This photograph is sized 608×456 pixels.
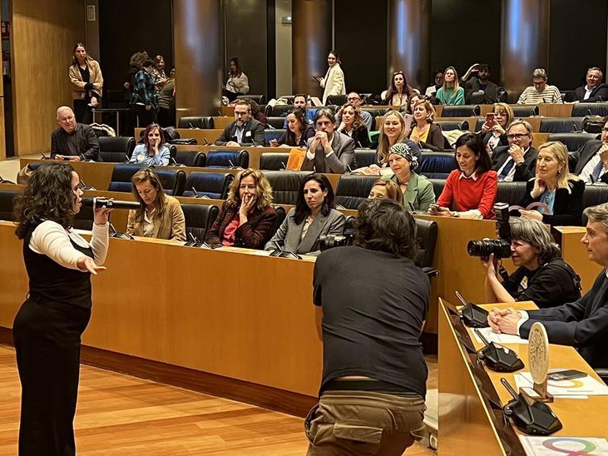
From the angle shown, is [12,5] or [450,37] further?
[450,37]

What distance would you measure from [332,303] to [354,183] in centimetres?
360

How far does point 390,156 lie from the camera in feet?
20.5

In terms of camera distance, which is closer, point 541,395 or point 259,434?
point 541,395

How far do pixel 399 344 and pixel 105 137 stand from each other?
8351mm

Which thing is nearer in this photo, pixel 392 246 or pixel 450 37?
pixel 392 246

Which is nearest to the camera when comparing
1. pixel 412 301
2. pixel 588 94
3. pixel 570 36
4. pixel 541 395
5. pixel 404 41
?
pixel 541 395

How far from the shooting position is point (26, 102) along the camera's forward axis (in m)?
14.2

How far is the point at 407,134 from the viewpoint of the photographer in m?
8.41

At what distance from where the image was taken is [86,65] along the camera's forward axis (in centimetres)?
1351

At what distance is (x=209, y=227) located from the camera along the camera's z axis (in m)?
6.42

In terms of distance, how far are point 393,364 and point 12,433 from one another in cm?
241

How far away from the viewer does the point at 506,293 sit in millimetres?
3998

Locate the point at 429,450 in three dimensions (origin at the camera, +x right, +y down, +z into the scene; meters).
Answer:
(0.53, 0.95, 4.47)

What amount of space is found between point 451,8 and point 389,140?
13757mm

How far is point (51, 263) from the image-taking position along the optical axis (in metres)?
3.60

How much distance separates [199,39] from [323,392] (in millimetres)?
10710

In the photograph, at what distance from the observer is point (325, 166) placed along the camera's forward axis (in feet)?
25.8

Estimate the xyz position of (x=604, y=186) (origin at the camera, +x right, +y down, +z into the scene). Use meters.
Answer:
(1.64, -0.22, 5.73)

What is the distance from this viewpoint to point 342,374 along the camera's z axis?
3047mm

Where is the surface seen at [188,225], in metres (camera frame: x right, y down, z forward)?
(-0.73, -0.02, 6.60)

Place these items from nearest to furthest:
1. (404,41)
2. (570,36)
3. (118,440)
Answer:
1. (118,440)
2. (404,41)
3. (570,36)

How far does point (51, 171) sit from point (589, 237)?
185cm
